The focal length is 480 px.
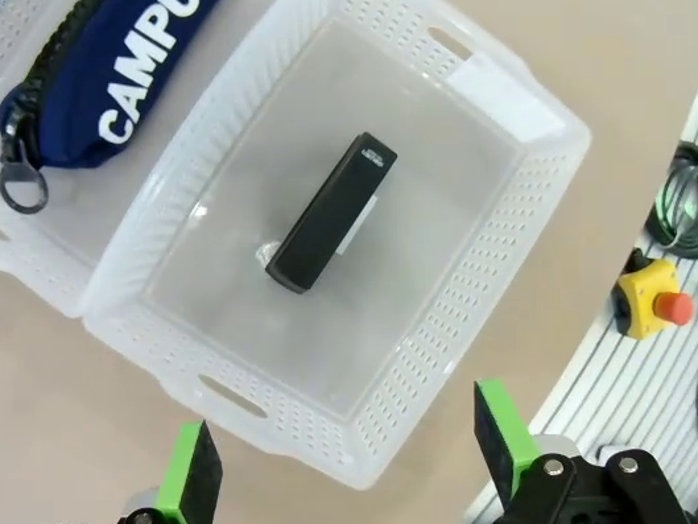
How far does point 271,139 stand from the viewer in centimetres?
33.6

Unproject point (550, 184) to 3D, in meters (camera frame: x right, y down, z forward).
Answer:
(0.137, -0.053, 0.303)

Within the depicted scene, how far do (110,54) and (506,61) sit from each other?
0.829ft

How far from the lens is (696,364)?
556 millimetres

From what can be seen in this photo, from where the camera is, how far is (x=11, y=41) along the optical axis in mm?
288

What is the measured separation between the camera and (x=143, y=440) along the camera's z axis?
1.116 feet

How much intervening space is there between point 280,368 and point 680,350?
555 millimetres

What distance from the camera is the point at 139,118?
0.985 ft

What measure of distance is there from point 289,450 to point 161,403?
12.4cm

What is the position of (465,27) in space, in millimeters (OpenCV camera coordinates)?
(75, -150, 276)

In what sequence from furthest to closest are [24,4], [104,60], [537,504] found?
[24,4]
[104,60]
[537,504]

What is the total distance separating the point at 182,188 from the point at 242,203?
55 millimetres

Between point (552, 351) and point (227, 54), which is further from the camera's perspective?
point (552, 351)

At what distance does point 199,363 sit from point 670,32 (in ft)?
1.770

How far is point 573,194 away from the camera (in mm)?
372

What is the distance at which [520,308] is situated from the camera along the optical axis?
373mm

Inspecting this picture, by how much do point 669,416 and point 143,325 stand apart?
26.68 inches

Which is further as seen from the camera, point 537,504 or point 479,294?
point 479,294

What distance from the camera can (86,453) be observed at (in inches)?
13.15

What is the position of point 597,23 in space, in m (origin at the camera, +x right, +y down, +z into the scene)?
(0.232, -0.222, 0.365)

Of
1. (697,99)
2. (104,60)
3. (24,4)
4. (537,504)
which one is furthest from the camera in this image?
(697,99)

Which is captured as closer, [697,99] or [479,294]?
[479,294]

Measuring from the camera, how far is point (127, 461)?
339mm
